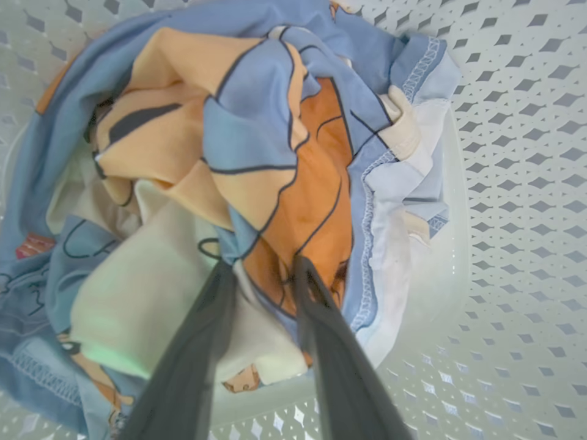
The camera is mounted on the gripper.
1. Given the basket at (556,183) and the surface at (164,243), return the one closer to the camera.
the surface at (164,243)
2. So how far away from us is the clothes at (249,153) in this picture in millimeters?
Looks like 75 millimetres.
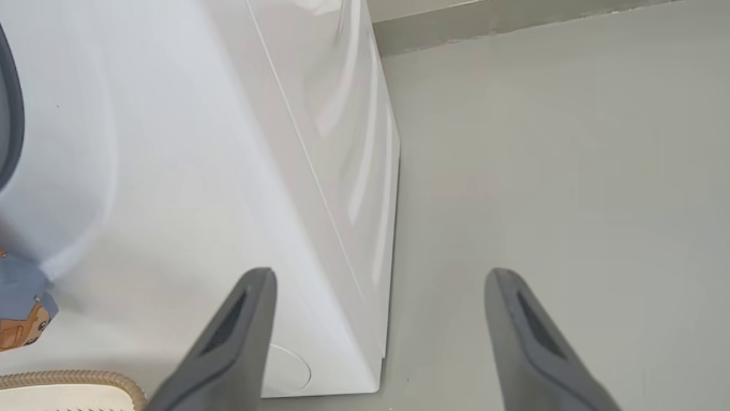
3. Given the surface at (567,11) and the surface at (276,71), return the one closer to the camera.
the surface at (276,71)
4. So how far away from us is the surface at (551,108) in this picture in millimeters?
Looks like 758 millimetres.
